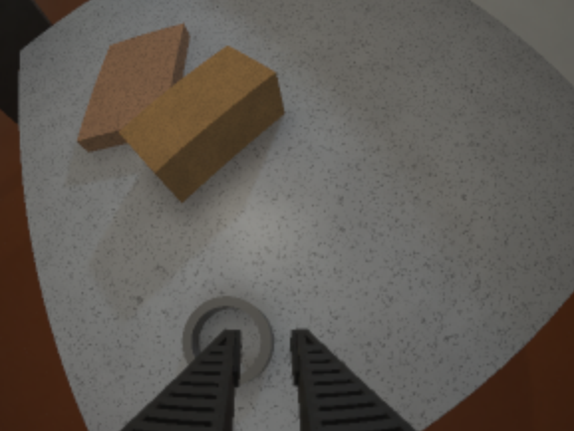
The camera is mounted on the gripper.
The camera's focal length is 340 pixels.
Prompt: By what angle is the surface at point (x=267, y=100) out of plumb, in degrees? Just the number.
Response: 0

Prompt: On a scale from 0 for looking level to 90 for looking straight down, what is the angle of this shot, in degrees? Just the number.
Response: 67

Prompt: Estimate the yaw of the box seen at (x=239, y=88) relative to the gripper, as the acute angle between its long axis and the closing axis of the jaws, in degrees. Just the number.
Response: 42

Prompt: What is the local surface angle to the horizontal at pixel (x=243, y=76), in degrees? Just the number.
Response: 0

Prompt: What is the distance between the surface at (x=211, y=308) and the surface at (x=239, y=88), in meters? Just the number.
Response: 0.26

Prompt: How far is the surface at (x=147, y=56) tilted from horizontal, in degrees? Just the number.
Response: 0

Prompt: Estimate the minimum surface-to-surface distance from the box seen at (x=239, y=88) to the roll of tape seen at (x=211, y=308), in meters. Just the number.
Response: 0.14

